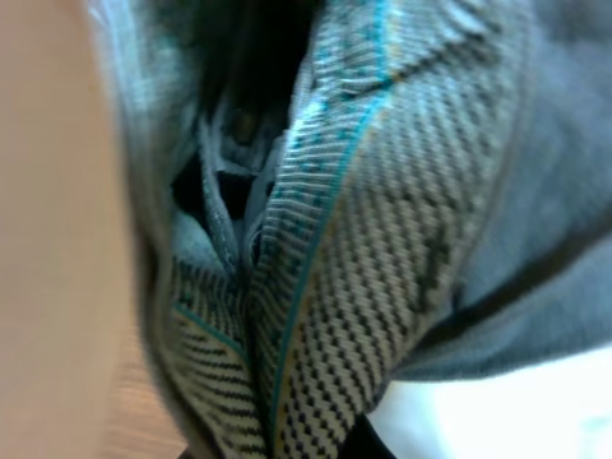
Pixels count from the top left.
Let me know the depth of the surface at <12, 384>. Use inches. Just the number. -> 11.4
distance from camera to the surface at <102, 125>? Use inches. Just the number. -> 14.0
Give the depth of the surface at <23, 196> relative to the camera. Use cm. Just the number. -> 29.1
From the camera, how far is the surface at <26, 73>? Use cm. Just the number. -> 28.7
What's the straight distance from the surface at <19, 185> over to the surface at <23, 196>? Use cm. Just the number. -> 0.9
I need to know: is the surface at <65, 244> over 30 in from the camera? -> no
